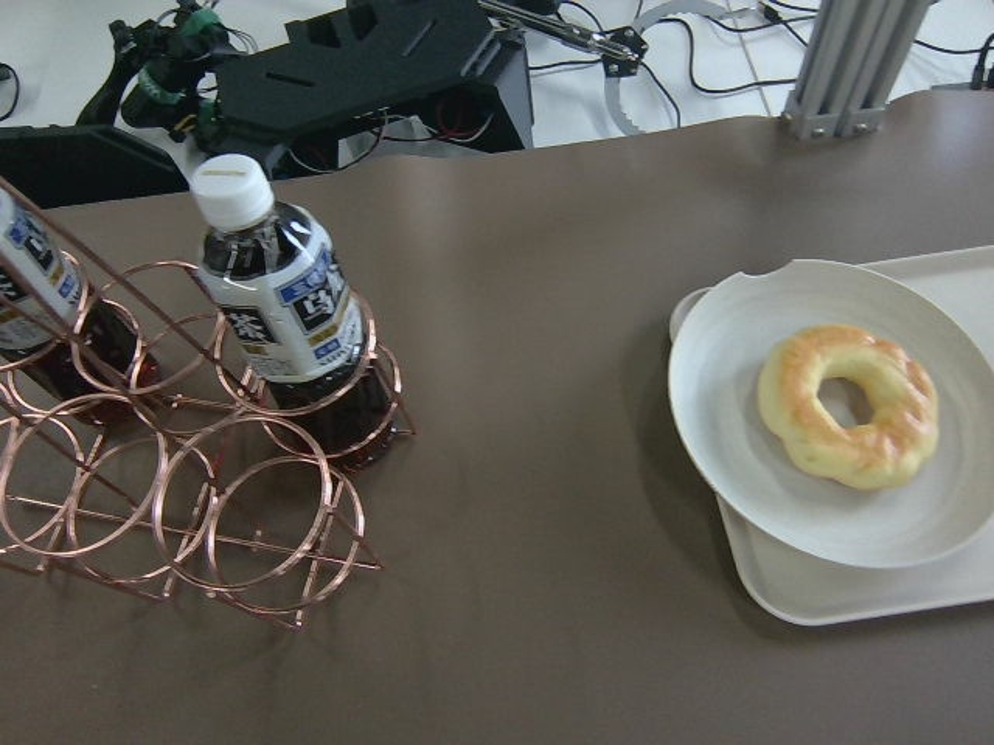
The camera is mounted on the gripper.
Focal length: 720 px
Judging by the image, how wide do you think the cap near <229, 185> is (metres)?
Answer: It measures about 0.032 m.
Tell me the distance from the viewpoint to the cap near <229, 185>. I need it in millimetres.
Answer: Somewhere near 317 mm.
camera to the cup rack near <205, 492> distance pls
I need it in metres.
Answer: Roughly 0.468 m.
